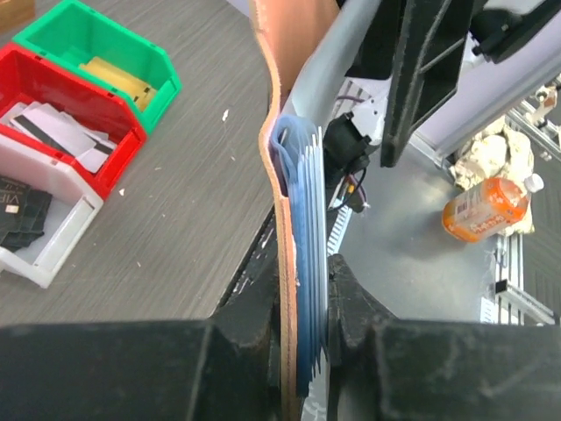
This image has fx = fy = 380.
Tell me how far into the scene the surface at x=82, y=34 sits, measured from the camera. 0.579 metres.
How far from the surface at x=414, y=303 is the surface at x=472, y=178? 0.385 metres.
The surface at x=4, y=241 is how far from the camera? 0.439 metres.
Between the surface at x=381, y=218 and the surface at x=472, y=178, which is nearer the lens? The surface at x=381, y=218.
